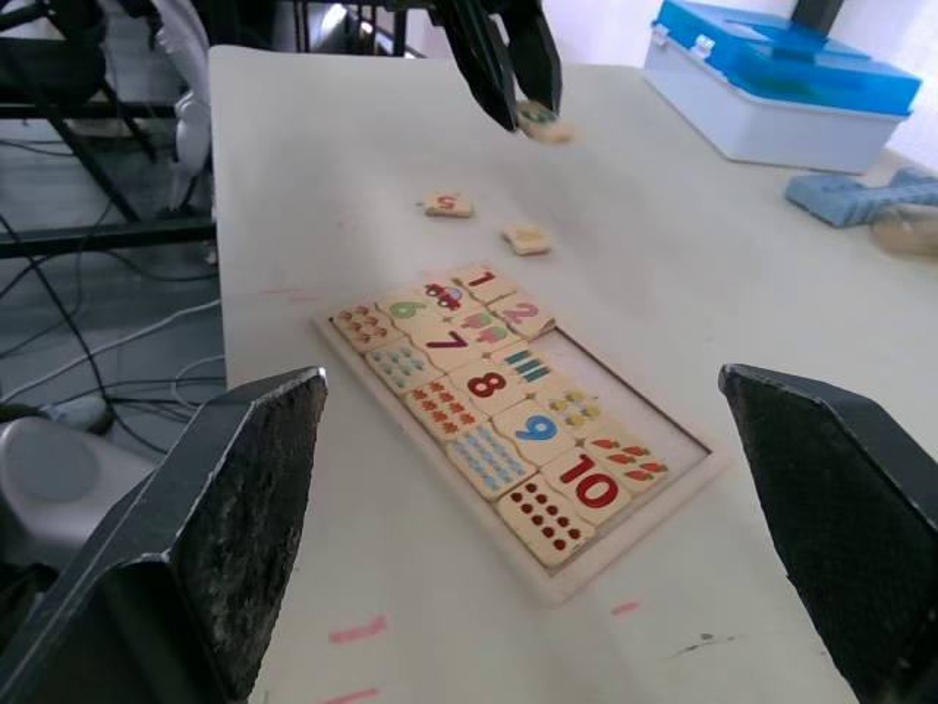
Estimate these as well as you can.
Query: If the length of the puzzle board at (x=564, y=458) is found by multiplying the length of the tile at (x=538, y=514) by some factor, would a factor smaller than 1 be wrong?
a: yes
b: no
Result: a: yes
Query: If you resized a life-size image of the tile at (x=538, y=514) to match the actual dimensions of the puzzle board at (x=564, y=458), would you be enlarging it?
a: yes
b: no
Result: a: yes
